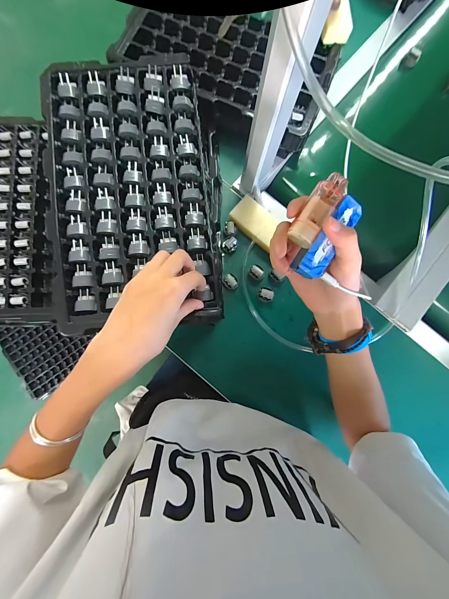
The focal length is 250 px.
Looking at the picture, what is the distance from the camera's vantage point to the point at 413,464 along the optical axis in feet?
0.934

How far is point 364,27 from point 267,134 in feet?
1.565

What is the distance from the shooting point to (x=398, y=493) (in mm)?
241

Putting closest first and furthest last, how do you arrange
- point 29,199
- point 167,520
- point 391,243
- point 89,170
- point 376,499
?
1. point 167,520
2. point 376,499
3. point 89,170
4. point 29,199
5. point 391,243

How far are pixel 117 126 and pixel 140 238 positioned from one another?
15.2 centimetres

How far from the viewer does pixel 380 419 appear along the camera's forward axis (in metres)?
0.333

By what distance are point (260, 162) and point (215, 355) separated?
0.337 m

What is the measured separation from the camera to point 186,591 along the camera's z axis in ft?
0.504

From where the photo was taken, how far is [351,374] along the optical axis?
1.054ft

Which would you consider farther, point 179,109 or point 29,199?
point 29,199

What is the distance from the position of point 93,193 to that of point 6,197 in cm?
23.7

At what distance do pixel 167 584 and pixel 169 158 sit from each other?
401mm

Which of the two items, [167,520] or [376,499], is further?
[376,499]

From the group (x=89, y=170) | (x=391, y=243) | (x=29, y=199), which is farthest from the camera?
(x=391, y=243)

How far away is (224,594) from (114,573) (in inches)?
2.77

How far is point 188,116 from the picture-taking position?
0.333 m

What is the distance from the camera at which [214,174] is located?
429 mm

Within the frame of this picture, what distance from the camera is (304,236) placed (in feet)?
0.728

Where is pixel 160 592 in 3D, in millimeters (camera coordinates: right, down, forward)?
(-39, 179, 150)

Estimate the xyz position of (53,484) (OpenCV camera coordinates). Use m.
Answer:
(-0.179, 0.193, 0.257)

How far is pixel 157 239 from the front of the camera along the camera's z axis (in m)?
0.313

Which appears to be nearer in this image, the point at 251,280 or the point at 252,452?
the point at 252,452

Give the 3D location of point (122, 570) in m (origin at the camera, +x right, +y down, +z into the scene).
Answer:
(-0.065, 0.172, 0.155)
